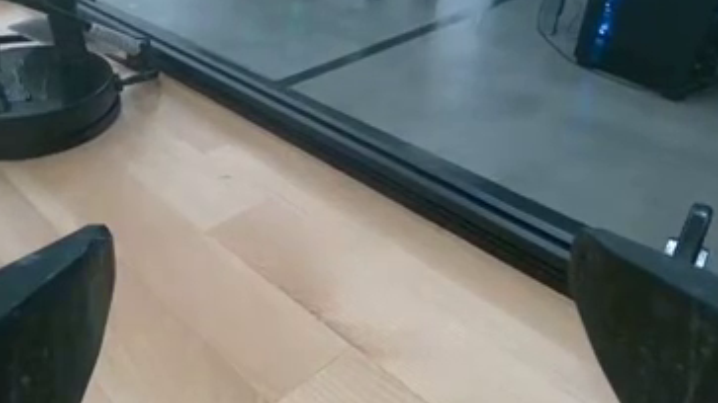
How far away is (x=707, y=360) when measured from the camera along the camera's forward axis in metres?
0.08

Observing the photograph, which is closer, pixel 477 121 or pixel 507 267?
pixel 507 267

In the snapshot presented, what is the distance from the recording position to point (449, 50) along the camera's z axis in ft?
8.97

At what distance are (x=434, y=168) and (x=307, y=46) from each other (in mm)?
2403

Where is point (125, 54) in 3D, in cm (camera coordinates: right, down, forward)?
(-18.9, -11.9, 49.6)

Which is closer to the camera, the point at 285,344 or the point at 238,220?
the point at 285,344

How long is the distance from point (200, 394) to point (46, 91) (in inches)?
11.23

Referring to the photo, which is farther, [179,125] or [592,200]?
[592,200]

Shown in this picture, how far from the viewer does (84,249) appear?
9.7 cm

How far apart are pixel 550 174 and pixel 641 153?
35.3 centimetres

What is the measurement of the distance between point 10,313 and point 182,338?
0.717 ft

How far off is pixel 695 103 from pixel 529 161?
0.84m

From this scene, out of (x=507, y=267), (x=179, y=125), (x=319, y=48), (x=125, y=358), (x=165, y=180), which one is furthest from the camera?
(x=319, y=48)

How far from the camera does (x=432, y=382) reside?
0.920 feet

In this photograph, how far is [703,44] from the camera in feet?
7.70

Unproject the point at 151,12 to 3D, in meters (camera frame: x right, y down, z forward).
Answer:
(-1.005, -0.913, 2.961)

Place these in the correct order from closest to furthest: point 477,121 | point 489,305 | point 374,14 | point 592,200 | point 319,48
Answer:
1. point 489,305
2. point 592,200
3. point 477,121
4. point 319,48
5. point 374,14

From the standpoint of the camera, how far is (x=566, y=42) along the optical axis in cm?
288.5

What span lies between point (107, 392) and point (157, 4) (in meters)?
3.11

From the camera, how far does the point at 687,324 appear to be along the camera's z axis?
3.36 inches

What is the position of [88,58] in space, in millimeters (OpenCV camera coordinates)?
(-200, -106, 448)

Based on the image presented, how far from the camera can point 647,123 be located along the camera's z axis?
229.1cm

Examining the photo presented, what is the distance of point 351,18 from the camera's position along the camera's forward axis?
3.01 metres
